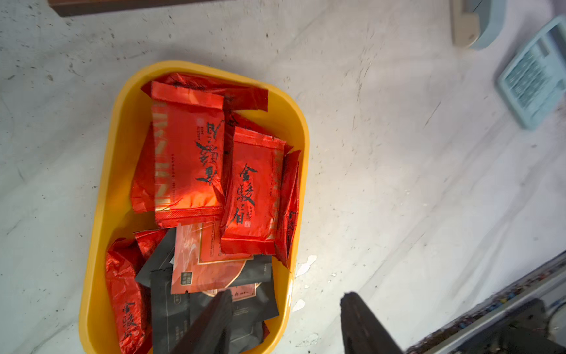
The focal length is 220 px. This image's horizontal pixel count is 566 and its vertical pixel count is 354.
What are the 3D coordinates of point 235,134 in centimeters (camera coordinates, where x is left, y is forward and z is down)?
(4.3, 19.9, -3.6)

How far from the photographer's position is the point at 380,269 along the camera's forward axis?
1.008 feet

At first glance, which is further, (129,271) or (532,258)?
(532,258)

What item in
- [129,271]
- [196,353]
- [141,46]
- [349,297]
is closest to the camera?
[196,353]

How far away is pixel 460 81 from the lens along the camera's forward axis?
0.353 m

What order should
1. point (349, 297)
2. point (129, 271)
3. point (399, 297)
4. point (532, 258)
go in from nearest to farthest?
point (349, 297) < point (129, 271) < point (399, 297) < point (532, 258)

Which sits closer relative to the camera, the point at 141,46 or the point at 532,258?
the point at 141,46

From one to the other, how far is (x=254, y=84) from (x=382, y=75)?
0.212 metres

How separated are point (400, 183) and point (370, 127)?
0.299 ft

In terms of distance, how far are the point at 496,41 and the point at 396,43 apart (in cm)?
21.7

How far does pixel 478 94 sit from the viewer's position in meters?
0.363

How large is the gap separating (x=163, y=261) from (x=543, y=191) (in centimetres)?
63.8

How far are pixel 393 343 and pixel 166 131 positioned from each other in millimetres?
182

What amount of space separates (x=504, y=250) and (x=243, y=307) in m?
0.460

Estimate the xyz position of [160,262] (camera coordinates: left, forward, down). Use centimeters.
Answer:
(10.2, 18.6, 6.7)

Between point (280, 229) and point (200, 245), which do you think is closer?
point (200, 245)

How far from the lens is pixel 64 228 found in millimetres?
219

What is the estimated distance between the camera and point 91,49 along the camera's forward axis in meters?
0.227

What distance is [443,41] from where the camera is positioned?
345 mm

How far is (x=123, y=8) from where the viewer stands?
0.760ft

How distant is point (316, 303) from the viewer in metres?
0.283

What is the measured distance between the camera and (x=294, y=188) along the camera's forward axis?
21.2 cm

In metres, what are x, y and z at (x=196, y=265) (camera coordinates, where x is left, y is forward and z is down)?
(0.072, 0.187, 0.070)
